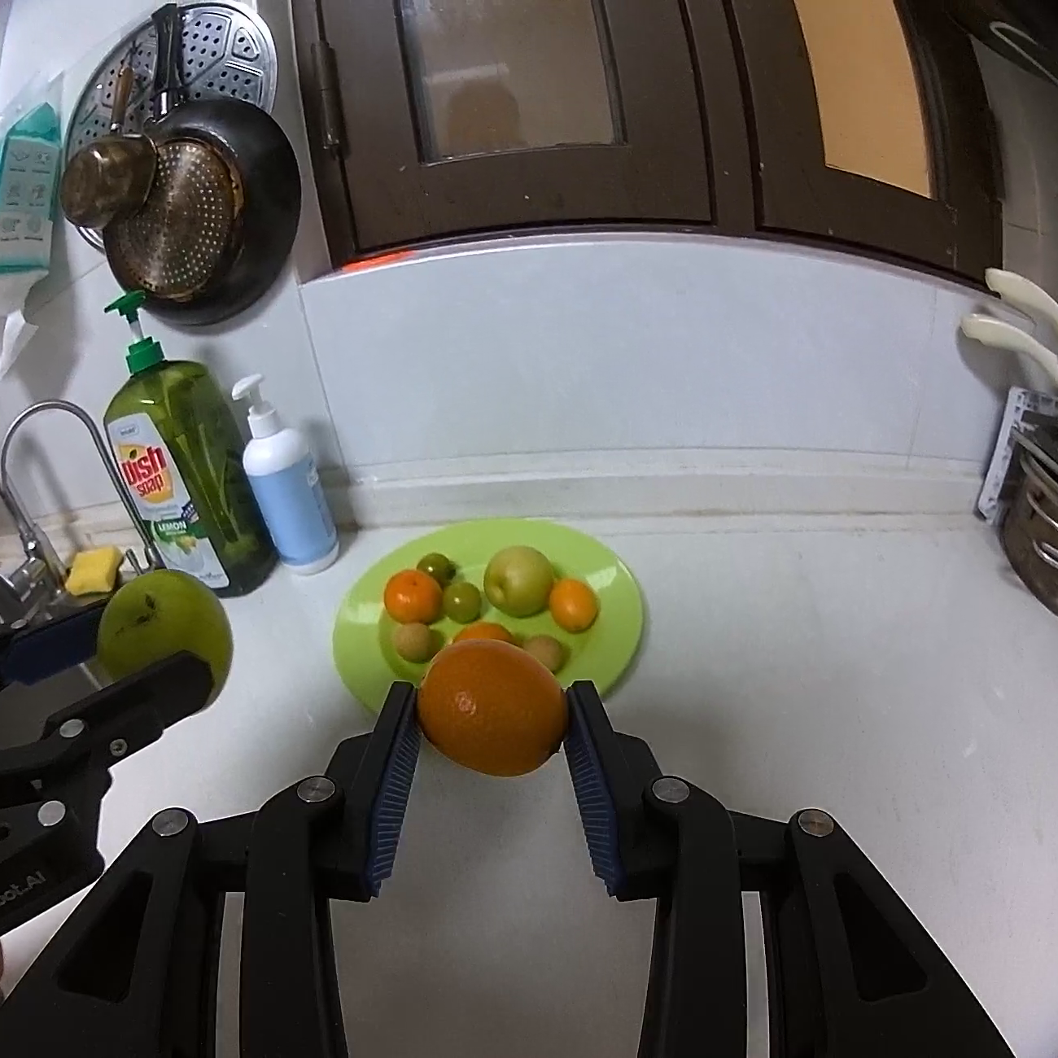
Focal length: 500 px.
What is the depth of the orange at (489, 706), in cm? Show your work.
Physical size ≈ 3.4 cm
Endpoints: (425, 674), (560, 741)
Size in pixels = √((560 − 425)² + (741 − 674)²) = 151 px
Distance from the camera = focal length × physical size ÷ size in pixels = 500 × 3.4 ÷ 151 = 11.3 cm
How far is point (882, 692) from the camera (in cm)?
25.6
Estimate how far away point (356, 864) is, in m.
0.065
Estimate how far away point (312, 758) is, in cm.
28.8
